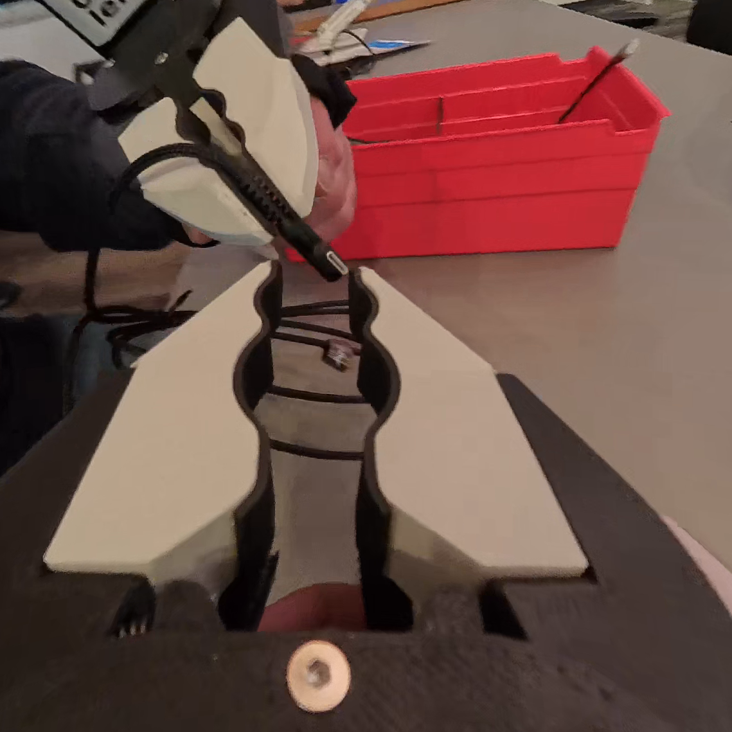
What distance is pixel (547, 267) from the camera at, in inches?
Approximately 15.8 in.
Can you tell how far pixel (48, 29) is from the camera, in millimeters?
3570 mm or so.
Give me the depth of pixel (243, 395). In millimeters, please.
Roughly 91 mm.
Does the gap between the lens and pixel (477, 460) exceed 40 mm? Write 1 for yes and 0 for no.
1
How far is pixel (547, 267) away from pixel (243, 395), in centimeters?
It's about 35.8 cm.
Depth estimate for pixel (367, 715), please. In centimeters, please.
Roughly 5.1 cm from the viewpoint.
